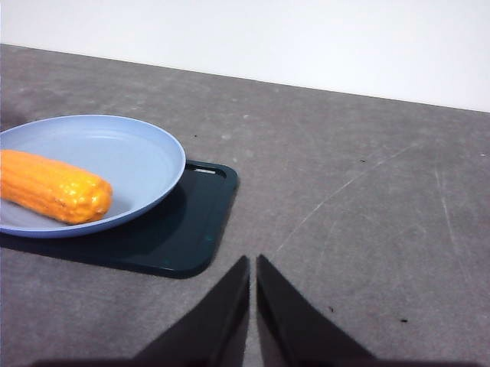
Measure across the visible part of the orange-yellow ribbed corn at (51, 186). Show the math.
Physical size ≈ 4.4 cm
Endpoints: (42, 213), (61, 162)
Apparent size = √((61 - 42)² + (213 - 162)²) = 54 px
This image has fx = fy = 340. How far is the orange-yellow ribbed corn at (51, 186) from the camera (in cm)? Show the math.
Distance = focal length × physical size / apparent size = 340 × 4.4 / 54 = 27.7 cm
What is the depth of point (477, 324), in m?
0.25
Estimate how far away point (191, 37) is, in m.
0.66
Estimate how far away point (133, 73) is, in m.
0.65
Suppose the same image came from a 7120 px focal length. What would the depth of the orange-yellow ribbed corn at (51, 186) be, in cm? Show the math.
Distance = focal length × physical size / apparent size = 7120 × 4.4 / 54 = 580.1 cm
